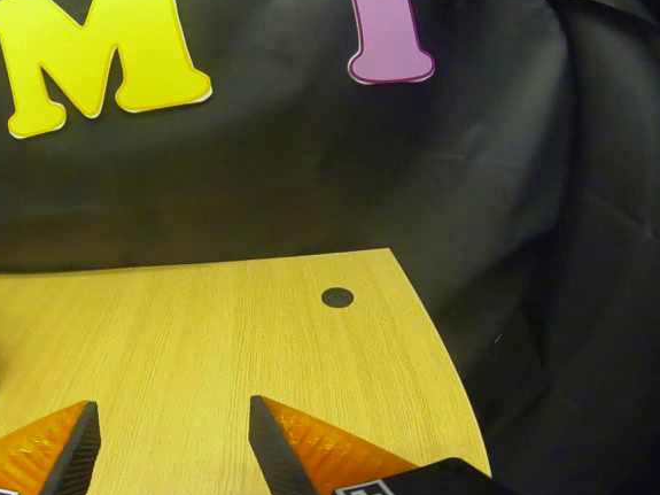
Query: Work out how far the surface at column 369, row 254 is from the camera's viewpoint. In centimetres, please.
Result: 72.9 centimeters
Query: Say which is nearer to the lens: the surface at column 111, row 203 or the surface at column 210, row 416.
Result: the surface at column 210, row 416
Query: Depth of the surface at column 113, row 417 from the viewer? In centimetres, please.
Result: 34.7 centimeters
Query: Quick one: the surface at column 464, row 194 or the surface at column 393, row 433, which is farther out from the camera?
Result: the surface at column 464, row 194
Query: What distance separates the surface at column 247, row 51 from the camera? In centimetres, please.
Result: 44.0 centimeters
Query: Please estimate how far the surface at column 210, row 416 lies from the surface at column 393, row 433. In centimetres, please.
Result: 22.3 centimeters
